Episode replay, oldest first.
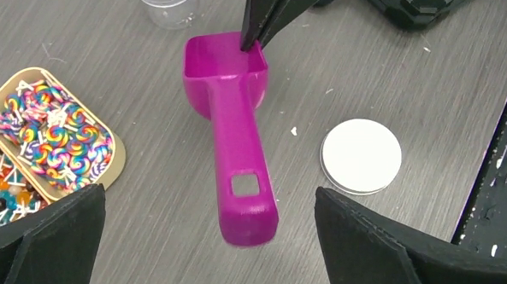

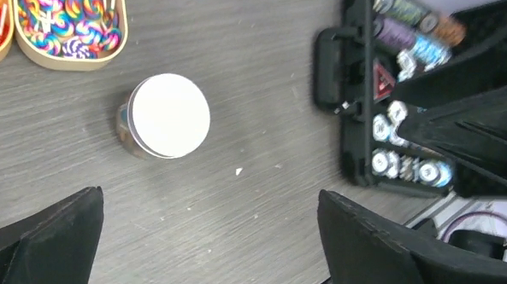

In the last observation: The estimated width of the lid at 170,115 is 3.2 inches.
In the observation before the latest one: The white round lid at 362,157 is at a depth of 15.7 inches.
